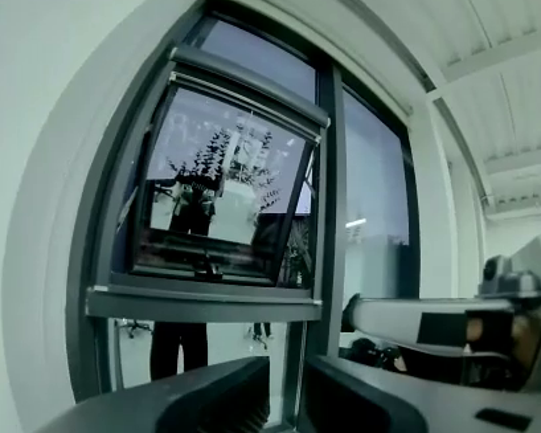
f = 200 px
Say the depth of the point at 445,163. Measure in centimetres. The point at 445,163 sits about 118.6 centimetres away.
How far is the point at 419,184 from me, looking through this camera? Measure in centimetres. It's roughly 125.0 centimetres from the lens.
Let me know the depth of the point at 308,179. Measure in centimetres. 83.3 centimetres from the camera.
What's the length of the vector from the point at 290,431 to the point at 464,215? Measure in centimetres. About 257.3 centimetres.
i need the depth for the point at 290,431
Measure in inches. It's about 22.0 inches away.
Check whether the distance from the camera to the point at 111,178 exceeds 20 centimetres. yes
